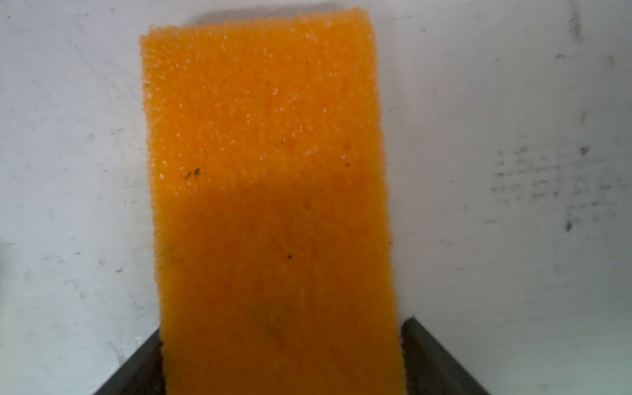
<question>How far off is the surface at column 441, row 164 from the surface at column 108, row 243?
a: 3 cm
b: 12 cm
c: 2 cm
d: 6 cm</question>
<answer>b</answer>
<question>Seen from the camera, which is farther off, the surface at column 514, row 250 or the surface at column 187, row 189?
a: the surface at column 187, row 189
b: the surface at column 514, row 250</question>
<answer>b</answer>
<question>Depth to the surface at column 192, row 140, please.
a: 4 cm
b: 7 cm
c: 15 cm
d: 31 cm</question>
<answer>b</answer>
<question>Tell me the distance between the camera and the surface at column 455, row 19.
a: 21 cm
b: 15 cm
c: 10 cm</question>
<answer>c</answer>
